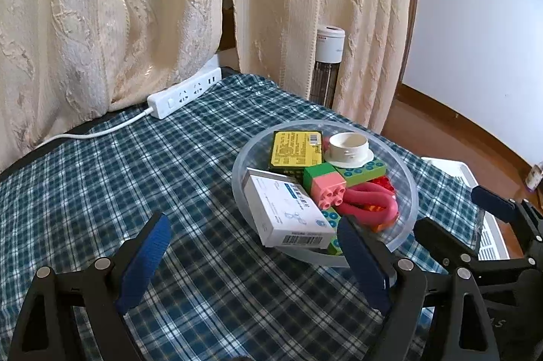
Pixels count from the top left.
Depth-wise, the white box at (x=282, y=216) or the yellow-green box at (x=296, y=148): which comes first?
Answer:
The white box is closer.
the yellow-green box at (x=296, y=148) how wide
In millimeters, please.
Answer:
Close to 62 millimeters.
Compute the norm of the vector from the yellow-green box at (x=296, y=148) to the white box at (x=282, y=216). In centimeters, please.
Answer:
About 11.5 centimeters.
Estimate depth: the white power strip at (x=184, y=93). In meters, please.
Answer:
Somewhere near 0.438 meters.
